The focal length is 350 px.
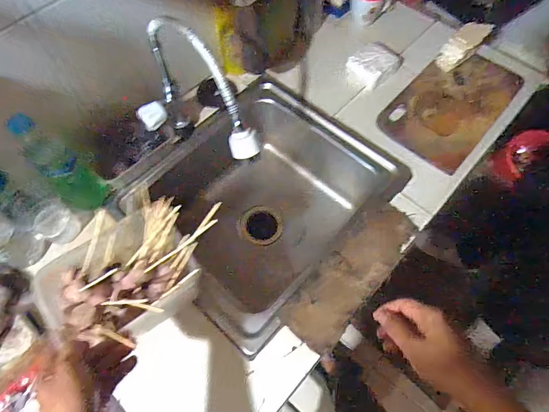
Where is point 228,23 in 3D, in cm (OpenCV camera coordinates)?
(-9.8, -39.1, 75.4)

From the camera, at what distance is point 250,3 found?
758 mm

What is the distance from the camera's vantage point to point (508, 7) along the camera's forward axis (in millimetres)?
1030

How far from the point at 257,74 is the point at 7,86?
1.610 ft

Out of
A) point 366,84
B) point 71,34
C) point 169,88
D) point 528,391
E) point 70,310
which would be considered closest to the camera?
point 70,310

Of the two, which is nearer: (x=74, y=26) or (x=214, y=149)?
(x=74, y=26)

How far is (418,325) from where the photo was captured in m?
0.408

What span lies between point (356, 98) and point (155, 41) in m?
0.450

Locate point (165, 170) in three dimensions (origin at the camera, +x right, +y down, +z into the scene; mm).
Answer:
(-229, -75, 745)

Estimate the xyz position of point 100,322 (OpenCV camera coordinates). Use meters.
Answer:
(-0.208, 0.139, 0.421)

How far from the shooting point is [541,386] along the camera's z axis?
1106 millimetres

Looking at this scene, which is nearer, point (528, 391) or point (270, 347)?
point (270, 347)

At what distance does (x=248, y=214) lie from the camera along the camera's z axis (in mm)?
858

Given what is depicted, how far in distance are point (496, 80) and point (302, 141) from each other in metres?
0.467

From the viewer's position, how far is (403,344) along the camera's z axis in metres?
0.402

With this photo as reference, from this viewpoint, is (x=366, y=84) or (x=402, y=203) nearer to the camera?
(x=402, y=203)

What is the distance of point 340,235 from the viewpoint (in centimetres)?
64.9

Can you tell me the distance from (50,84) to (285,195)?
0.531 m

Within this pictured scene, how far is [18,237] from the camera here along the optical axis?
61.9 centimetres

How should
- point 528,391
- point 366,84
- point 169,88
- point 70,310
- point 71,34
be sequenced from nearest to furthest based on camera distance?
point 70,310 → point 71,34 → point 169,88 → point 366,84 → point 528,391

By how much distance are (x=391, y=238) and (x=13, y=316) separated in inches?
25.83

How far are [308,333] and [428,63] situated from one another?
26.68 inches

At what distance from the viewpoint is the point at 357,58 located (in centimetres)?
80.5
